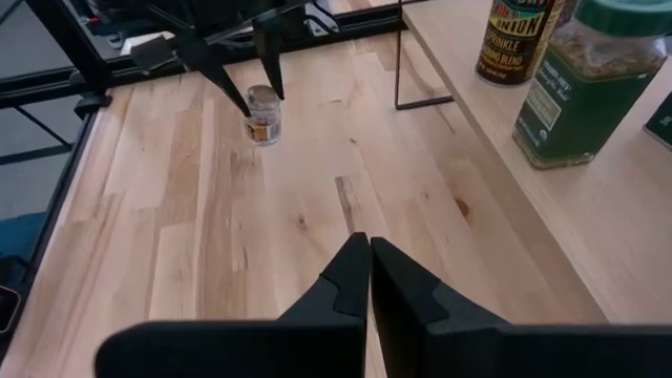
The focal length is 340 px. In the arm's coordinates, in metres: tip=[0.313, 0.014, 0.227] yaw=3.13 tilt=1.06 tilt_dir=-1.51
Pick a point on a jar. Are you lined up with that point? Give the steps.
Jar: pixel (605, 56)
Going straight down, the gripper lands: below the image
Error right in the image ≈ 0.124 m
Error up in the image ≈ 0.106 m
Image right, in the arm's axes = (cos(yaw), sin(yaw)) = (cos(3.13), sin(3.13)) = (-1.000, 0.012)
Image up, in the arm's axes = (-sin(yaw), cos(yaw)) = (-0.012, -1.000)
Move = error right × image right + error up × image up = 0.124 × (-1.000, 0.012) + 0.106 × (-0.012, -1.000) = (-0.125, -0.105) m
Target = tip + move = (0.313, 0.014) + (-0.125, -0.105) = (0.188, -0.091) m
Length of the move = √((-0.125)² + (-0.105)²) = 0.163 m
Lined up (within 0.02 m)? 0.163 ≥ 0.02, so no
